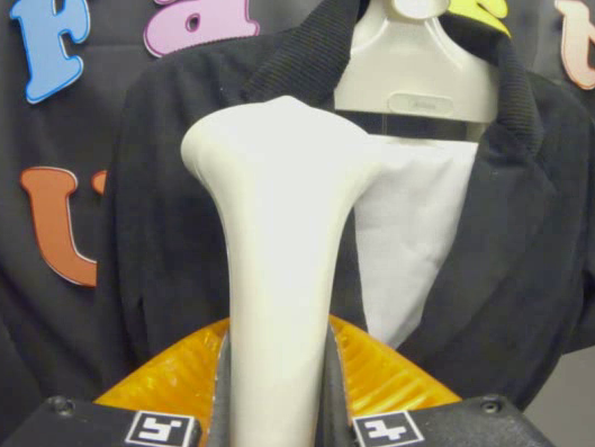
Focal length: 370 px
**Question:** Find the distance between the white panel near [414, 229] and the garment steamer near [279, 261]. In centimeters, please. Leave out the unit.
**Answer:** 13.3

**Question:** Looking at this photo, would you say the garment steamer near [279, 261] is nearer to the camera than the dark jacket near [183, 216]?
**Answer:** yes

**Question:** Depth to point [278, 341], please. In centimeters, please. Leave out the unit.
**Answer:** 11.3

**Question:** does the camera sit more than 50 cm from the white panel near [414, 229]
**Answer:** no

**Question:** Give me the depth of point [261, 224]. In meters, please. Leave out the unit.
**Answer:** 0.123

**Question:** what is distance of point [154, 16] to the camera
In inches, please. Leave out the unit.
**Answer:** 21.5

